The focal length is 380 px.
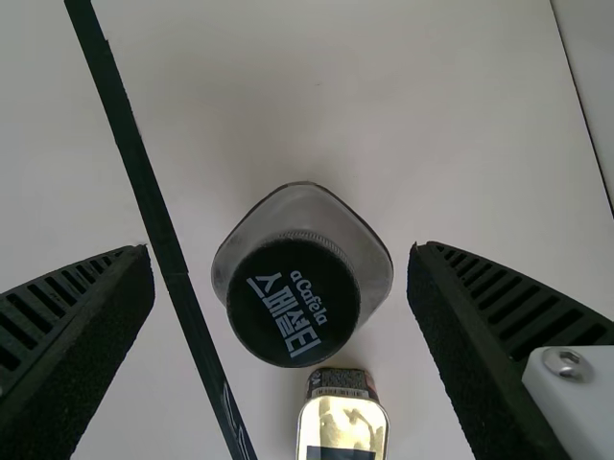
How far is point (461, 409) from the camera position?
0.258ft

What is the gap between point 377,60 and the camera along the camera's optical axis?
26.3cm

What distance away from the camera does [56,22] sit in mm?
269

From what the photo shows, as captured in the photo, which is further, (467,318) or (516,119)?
(516,119)

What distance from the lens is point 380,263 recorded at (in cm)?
14.6

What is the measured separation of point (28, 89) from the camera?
27.3 centimetres

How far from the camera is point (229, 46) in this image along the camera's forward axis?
26.6 cm

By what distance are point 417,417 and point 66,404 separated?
0.871ft

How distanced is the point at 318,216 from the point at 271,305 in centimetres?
3.7

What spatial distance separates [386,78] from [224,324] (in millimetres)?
213

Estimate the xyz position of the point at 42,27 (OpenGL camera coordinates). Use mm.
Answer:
(-192, 146, -270)

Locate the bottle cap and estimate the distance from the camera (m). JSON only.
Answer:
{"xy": [294, 303], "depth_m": 0.108}

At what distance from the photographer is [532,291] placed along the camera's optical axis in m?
0.08

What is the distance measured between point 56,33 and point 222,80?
0.13m

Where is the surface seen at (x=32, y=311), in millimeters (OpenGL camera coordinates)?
(-59, -18, -80)

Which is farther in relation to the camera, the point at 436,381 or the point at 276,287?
the point at 436,381

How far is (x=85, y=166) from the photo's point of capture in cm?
27.5

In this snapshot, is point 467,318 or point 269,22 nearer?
point 467,318
